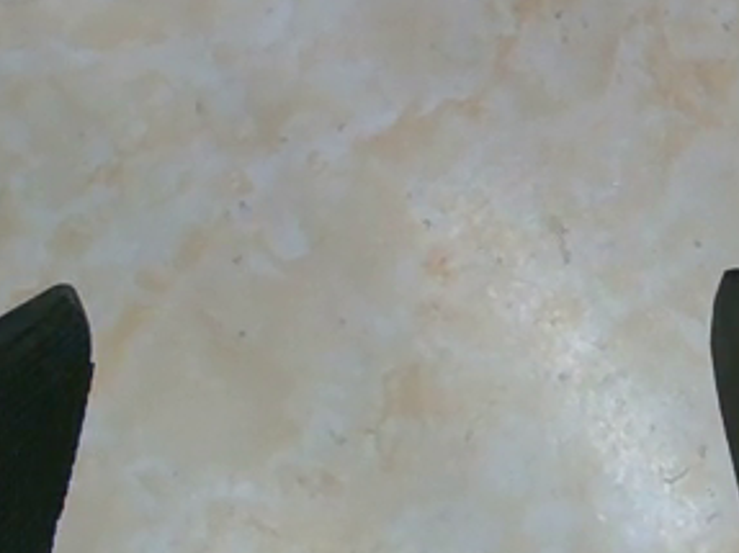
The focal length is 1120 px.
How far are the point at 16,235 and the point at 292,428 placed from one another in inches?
4.53

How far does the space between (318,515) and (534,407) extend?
0.285ft

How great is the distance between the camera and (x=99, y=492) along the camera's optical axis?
0.38 metres

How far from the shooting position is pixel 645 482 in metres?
0.42

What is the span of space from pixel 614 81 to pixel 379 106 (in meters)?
0.10

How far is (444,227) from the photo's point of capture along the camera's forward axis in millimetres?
412

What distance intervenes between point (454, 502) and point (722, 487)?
0.10m

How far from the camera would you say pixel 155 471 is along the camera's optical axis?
0.39m

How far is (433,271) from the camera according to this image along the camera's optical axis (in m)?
0.41

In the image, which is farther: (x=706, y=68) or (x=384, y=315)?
(x=706, y=68)

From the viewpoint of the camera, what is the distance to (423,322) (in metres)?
0.41

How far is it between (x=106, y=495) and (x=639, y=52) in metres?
0.26

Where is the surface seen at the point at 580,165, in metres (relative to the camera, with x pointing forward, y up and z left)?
(0.425, 0.043, -0.082)

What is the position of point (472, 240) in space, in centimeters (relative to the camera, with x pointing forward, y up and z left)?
(41.4, 1.4, -3.9)

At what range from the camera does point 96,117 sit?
0.39 metres

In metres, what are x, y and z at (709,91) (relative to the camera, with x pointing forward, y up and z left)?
(0.438, 0.075, -0.137)

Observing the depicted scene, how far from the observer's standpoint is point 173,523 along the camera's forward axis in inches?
15.15

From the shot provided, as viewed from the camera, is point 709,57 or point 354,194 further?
point 709,57

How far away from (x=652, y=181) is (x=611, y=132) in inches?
0.98

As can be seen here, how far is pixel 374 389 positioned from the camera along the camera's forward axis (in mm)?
402
